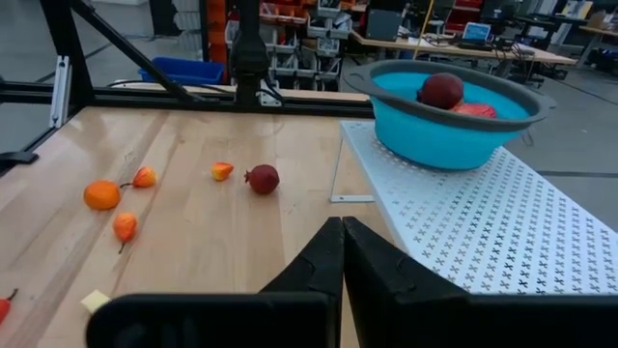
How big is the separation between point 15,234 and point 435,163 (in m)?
0.512

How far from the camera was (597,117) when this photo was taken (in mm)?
3659

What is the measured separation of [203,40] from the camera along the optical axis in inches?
99.06

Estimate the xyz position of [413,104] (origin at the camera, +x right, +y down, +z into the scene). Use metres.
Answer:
(0.097, -0.068, 0.296)

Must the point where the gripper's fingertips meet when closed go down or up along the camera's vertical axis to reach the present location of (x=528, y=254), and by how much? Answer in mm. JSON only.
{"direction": "down", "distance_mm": 47}

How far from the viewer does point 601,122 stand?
11.504ft

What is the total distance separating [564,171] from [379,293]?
310.5 cm

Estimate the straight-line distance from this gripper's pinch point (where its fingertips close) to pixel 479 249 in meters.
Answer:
0.201

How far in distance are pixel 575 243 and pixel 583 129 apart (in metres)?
4.024

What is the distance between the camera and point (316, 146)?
660 mm

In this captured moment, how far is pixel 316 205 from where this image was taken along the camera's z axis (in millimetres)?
499

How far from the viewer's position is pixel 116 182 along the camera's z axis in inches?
19.38

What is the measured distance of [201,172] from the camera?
1.771ft

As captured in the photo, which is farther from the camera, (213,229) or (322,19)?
(322,19)

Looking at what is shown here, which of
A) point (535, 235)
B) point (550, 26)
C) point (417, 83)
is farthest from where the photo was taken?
point (550, 26)

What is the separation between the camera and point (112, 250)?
383 millimetres

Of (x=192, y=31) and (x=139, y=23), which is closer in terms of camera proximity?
(x=192, y=31)

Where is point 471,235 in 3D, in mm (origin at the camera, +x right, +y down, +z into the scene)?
(140, 51, 271)

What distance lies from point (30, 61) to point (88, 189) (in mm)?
3469

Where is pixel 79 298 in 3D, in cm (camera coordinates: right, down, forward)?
(-24.6, 12.9, 32.9)

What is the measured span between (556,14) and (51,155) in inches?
229.88

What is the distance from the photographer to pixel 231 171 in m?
0.534

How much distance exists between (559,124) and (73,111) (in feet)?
13.700

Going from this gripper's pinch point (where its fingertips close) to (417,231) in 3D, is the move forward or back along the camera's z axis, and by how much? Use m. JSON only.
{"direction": "forward", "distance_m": 0.159}

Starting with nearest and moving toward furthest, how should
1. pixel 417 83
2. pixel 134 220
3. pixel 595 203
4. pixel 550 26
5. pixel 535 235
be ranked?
pixel 535 235
pixel 134 220
pixel 417 83
pixel 595 203
pixel 550 26

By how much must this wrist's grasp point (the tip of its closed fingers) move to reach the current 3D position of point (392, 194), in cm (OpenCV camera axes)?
(7.0, 0.0, 20.1)
